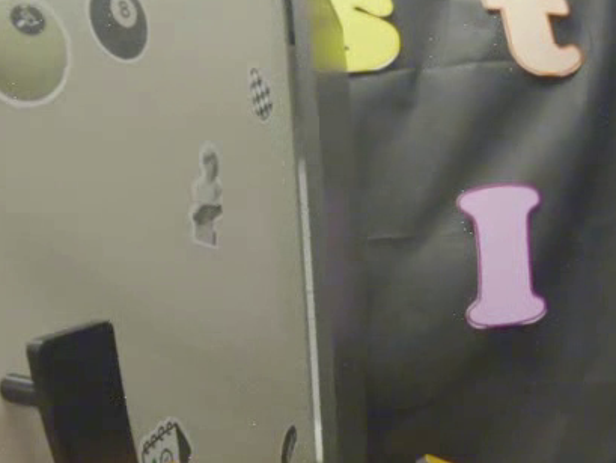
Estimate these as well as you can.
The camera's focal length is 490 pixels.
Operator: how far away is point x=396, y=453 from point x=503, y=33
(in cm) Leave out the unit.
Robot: 110.4
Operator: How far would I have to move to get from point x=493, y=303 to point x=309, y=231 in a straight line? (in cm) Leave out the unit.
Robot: 65.7
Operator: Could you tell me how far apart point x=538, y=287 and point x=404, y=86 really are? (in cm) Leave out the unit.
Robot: 55.2
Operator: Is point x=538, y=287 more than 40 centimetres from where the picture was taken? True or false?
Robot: true
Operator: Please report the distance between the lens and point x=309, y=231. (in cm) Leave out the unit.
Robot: 42.4
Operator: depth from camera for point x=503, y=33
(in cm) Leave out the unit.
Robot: 92.7
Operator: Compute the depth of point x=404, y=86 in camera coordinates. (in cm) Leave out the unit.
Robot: 97.6
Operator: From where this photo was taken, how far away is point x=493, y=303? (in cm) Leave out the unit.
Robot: 93.5
